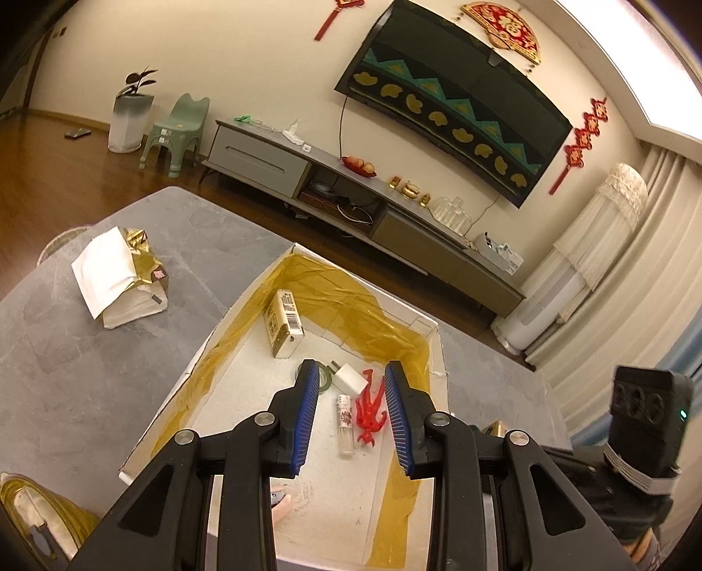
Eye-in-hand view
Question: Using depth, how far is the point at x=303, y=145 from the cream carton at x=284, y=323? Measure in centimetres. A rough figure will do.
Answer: 145 cm

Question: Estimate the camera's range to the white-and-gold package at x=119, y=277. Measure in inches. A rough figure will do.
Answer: 9 in

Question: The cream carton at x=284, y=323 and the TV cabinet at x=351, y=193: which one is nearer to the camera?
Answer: The cream carton

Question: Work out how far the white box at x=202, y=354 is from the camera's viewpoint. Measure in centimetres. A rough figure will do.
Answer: 17 cm

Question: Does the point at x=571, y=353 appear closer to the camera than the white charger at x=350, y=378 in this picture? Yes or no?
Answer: No

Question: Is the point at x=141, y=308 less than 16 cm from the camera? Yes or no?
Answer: No

